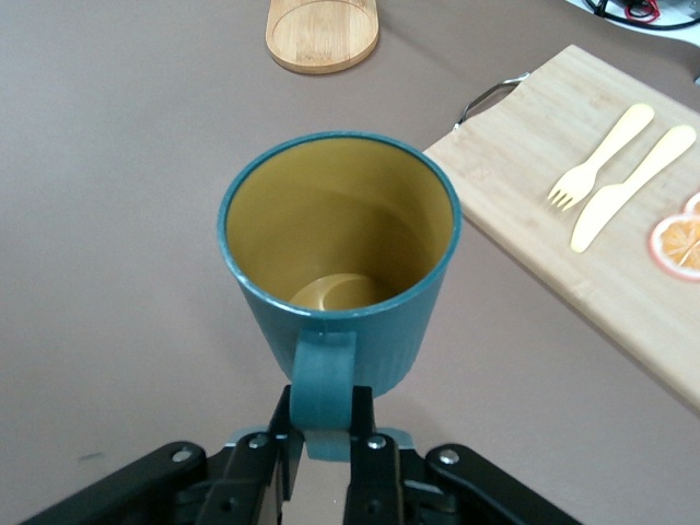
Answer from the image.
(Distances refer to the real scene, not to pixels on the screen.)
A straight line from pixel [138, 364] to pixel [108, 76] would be 378 millimetres long.
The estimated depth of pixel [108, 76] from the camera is 516 millimetres.
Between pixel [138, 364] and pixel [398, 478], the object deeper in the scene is pixel [138, 364].
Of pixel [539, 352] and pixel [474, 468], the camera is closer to pixel [474, 468].
